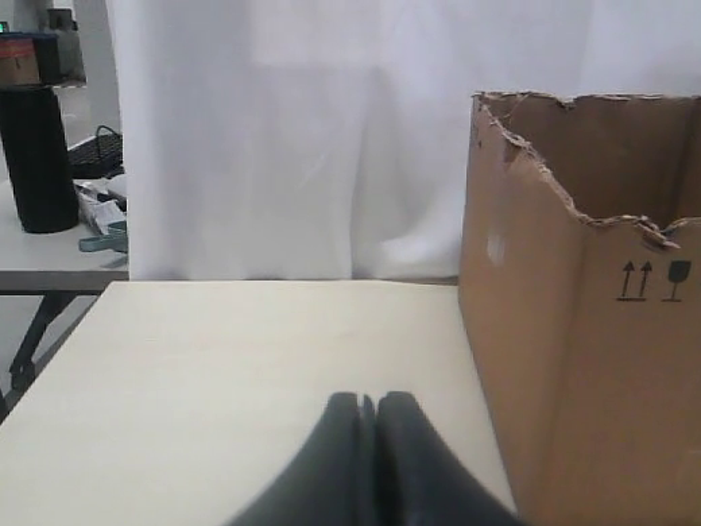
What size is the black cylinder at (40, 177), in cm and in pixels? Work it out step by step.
True size ≈ 20.0 cm
Opposite edges: (23, 87), (51, 232)
Size in pixels = sqrt((51 - 23)^2 + (232 - 87)^2) = 148 px
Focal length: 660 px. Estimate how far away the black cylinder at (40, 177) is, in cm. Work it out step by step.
Distance = focal length * true size / size in pixels = 660 * 20.0 / 148 = 89.2 cm
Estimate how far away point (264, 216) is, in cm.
67.7
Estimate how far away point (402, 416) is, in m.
0.107
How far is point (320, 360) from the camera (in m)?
0.557
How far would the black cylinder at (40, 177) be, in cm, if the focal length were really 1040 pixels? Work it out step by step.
Distance = focal length * true size / size in pixels = 1040 * 20.0 / 148 = 140.5 cm
